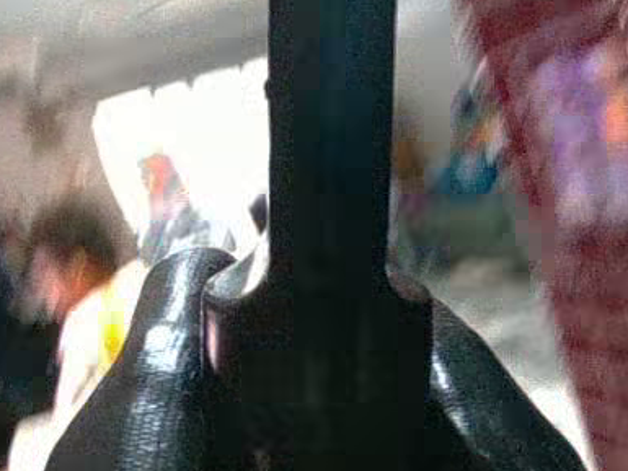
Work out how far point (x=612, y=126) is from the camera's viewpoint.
52.1 centimetres

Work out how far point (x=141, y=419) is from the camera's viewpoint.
5.8 centimetres

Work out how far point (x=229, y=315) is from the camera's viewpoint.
6.3 centimetres

